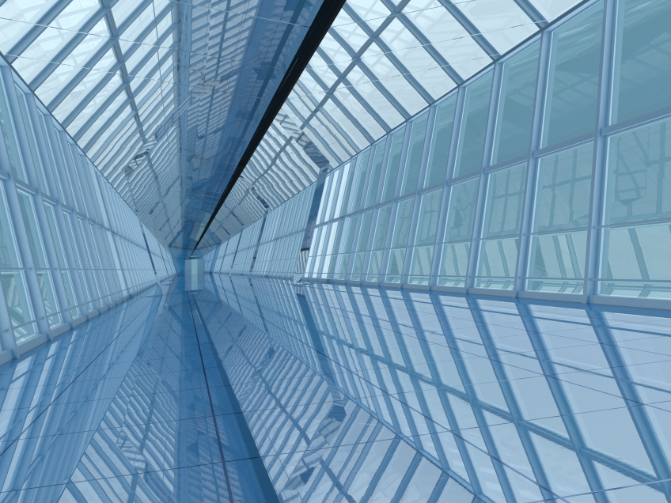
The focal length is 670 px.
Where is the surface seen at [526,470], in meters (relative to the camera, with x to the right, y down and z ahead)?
(0.69, 0.75, 2.78)

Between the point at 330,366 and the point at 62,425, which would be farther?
the point at 330,366

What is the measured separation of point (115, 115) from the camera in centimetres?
1485

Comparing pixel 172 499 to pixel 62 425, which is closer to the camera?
pixel 172 499

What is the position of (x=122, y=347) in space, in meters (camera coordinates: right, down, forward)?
(-2.38, 1.00, 8.16)

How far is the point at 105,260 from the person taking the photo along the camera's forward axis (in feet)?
64.1

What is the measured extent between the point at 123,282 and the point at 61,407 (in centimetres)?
1945

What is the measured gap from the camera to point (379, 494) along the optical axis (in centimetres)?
265

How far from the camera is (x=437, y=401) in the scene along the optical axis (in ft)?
13.4

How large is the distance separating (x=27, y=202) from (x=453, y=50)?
50.0ft

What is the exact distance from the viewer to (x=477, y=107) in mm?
37257

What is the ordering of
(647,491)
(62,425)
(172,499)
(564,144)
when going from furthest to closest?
(564,144)
(62,425)
(172,499)
(647,491)

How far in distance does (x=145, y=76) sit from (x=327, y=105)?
3.91 m

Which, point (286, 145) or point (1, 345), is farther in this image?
point (286, 145)

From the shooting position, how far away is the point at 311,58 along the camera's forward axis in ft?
30.8

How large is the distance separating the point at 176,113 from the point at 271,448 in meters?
11.5

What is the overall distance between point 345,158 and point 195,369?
20208mm

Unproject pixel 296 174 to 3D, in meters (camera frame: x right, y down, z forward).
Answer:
(-1.56, -2.99, 27.09)

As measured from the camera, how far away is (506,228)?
34636 mm

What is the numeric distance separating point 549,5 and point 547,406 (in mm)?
7861

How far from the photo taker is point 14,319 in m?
19.0

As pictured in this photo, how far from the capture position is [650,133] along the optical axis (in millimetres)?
42231

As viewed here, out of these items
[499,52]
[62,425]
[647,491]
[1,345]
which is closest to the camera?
[647,491]
